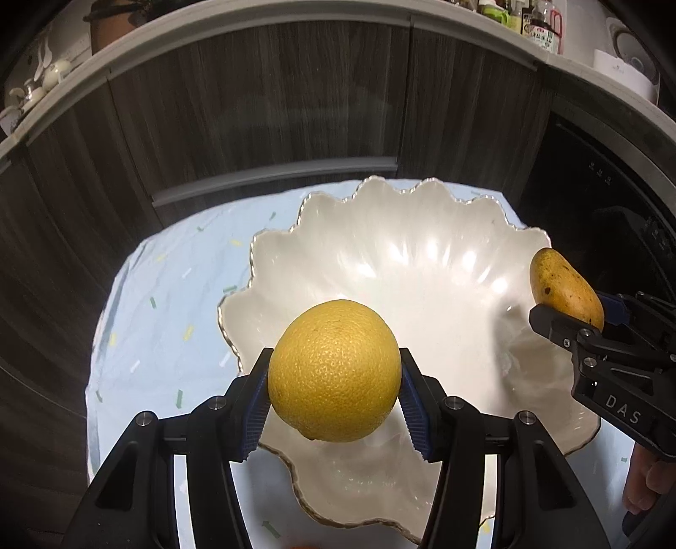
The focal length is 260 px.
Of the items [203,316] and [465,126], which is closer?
[203,316]

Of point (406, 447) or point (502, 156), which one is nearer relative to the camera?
point (406, 447)

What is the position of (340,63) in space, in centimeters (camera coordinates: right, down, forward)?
(1.0, -40.0, 33.6)

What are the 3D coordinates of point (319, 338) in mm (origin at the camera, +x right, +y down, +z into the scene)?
(-5, 17, 86)

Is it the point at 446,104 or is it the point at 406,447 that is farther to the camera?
the point at 446,104

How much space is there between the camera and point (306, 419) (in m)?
0.077

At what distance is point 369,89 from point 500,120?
0.336 m

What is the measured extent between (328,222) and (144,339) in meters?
0.203

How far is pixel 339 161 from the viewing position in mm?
505

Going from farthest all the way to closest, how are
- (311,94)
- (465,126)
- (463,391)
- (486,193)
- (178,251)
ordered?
1. (465,126)
2. (311,94)
3. (486,193)
4. (178,251)
5. (463,391)

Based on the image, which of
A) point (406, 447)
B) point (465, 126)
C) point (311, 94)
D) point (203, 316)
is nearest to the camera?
point (406, 447)

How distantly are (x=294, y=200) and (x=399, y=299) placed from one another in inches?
7.36

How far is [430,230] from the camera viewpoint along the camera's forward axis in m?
0.237

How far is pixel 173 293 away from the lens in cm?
22.7

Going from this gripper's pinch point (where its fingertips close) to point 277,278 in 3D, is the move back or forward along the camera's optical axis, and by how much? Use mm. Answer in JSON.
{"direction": "forward", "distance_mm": 55}

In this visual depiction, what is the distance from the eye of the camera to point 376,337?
0.294ft

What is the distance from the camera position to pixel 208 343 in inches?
7.76

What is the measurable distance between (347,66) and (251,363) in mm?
491

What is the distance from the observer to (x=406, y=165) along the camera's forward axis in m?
0.534

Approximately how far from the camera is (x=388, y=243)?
0.784 ft

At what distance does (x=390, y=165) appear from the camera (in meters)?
0.526

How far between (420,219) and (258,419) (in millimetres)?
221

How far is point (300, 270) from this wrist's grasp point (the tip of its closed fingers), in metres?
0.090

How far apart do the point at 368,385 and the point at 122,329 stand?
25.5 centimetres

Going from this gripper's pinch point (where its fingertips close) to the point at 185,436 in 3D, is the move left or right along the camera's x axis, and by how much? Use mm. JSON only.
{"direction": "left", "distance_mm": 45}

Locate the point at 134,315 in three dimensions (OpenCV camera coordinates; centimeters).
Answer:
(-20.5, 2.8, 20.8)

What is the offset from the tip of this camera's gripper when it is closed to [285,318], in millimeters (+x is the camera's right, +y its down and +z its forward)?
(-35, -13, 51)
